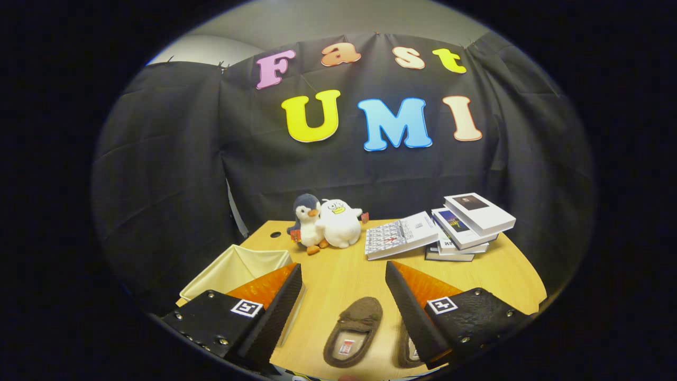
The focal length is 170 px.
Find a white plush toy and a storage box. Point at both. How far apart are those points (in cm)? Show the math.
White plush toy: at (339, 223), depth ≈ 58.5 cm
Storage box: at (240, 265), depth ≈ 38.1 cm
Gap in the image plane ≈ 29.1 cm
Depth gap = 58.5 - 38.1 = 20.4 cm
Straight-line distance = √(gap in the image plane² + depth gap²) = √(29.1² + 20.4²) = 35.5 cm
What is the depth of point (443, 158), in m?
0.740
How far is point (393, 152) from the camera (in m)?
0.782
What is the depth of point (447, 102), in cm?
62.8
